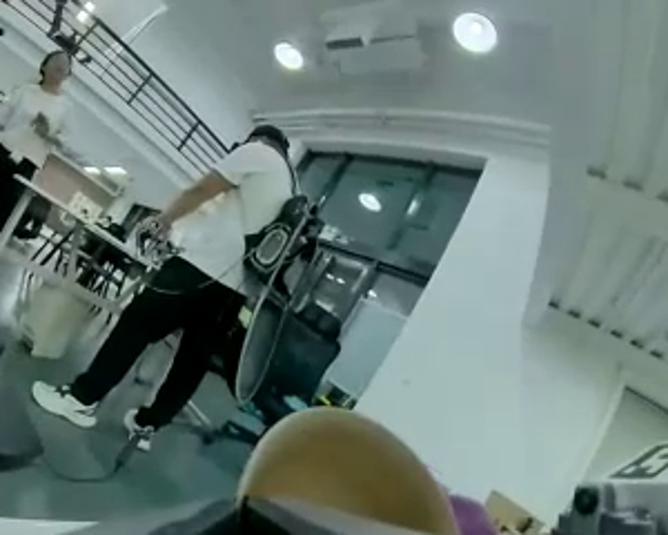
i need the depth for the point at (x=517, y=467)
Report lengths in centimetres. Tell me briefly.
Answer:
The point at (x=517, y=467) sits 268 cm from the camera.
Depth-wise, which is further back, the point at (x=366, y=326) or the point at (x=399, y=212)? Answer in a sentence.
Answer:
Of the point at (x=366, y=326) and the point at (x=399, y=212), the one sitting further away is the point at (x=399, y=212).
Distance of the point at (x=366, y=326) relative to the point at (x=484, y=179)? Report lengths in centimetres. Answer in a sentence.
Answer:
Between the point at (x=484, y=179) and the point at (x=366, y=326), the distance is 233 cm.
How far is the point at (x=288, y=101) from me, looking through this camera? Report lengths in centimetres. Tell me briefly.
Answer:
The point at (x=288, y=101) is at a depth of 603 cm.
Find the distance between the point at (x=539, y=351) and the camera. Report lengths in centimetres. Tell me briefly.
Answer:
The point at (x=539, y=351) sits 313 cm from the camera.
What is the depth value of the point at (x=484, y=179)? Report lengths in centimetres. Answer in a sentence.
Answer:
The estimated depth of the point at (x=484, y=179) from the camera is 425 cm.
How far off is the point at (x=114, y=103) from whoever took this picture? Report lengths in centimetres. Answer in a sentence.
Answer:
The distance between the lens and the point at (x=114, y=103) is 389 cm.
